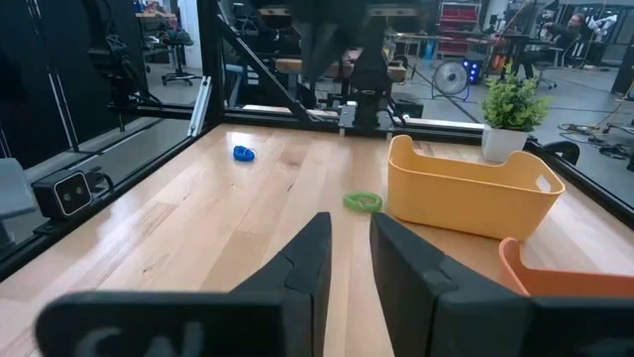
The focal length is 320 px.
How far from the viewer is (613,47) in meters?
3.776

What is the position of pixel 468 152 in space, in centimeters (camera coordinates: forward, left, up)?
(73.2, -34.8, 6.3)

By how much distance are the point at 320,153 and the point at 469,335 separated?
1.984 ft

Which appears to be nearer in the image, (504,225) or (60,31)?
(504,225)

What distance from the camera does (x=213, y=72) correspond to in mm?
749

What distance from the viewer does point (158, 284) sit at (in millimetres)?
317

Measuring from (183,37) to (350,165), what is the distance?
151.68 inches

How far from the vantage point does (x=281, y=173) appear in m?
0.558

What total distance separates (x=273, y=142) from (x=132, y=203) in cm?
32.2

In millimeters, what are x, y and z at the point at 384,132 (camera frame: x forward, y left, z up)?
(749, -161, 110)

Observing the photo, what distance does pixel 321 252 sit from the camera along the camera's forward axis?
7.5 cm

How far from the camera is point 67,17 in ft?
9.034

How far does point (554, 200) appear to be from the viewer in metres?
0.358

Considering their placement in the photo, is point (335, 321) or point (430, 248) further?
point (335, 321)

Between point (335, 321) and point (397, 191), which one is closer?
point (335, 321)

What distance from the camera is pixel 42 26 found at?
256.3 cm

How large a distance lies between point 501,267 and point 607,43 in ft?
16.799

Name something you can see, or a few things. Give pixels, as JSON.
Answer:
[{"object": "green ring", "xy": [364, 201]}]
